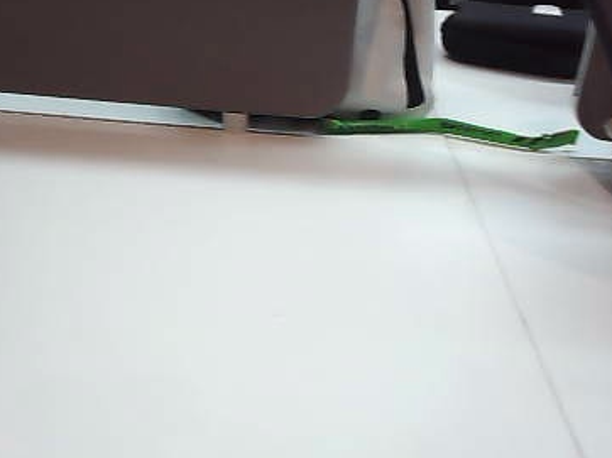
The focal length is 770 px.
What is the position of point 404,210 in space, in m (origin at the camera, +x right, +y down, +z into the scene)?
(0.074, -0.014, 0.578)

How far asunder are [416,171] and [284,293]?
0.786 ft

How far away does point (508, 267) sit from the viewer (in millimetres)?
507

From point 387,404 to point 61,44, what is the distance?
1.525 ft

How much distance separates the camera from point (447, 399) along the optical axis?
0.377m

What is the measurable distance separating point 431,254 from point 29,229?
0.267 m

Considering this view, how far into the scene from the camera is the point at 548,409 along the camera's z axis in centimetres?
37.7

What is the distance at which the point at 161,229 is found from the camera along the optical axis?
51.6 centimetres

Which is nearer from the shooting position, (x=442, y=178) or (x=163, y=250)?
(x=163, y=250)

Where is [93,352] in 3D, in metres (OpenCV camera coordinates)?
(-0.108, 0.063, 0.385)

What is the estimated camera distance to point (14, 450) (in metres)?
0.319

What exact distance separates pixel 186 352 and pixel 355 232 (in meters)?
0.185

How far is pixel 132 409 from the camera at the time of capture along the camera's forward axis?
34.8 centimetres

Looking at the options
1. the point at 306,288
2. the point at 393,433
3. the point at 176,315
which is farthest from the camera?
the point at 306,288

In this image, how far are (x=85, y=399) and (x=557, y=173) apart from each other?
46.9 cm

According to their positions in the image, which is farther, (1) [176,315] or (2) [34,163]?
(2) [34,163]

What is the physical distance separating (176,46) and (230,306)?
1.042 ft

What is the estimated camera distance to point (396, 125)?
28.88 inches

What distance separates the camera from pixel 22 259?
18.28 inches

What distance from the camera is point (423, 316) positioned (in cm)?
44.4

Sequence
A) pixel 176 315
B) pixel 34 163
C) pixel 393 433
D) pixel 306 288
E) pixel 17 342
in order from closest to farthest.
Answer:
pixel 393 433
pixel 17 342
pixel 176 315
pixel 306 288
pixel 34 163

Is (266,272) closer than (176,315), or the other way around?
(176,315)

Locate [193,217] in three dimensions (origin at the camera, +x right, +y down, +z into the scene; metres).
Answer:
(-0.079, -0.008, 0.536)
